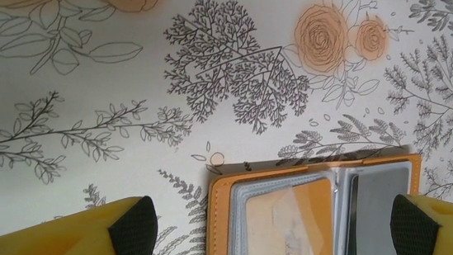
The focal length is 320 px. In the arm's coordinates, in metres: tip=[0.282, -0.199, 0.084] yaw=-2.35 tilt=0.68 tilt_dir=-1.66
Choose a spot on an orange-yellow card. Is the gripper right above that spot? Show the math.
Orange-yellow card: at (290, 249)
Where the gripper would land: (194, 161)
Gap right in the picture: about 0.048 m
Gap up in the picture: about -0.053 m
Picture right, in the arm's axes = (cos(yaw), sin(yaw)) = (cos(-2.35), sin(-2.35)) = (-0.703, -0.711)
Picture up, in the arm's axes = (-sin(yaw), cos(yaw)) = (0.711, -0.703)
Move = gap right * picture right + gap up * picture up = 0.048 * (-0.703, -0.711) + (-0.053) * (0.711, -0.703) = (-0.071, 0.003) m
Goal = tip + move = (0.282, -0.199) + (-0.071, 0.003) = (0.211, -0.196) m
Distance to move = sqrt((-0.071)^2 + 0.003^2) = 0.071 m
Lined up (within 0.02 m)? 0.071 >= 0.02, so no
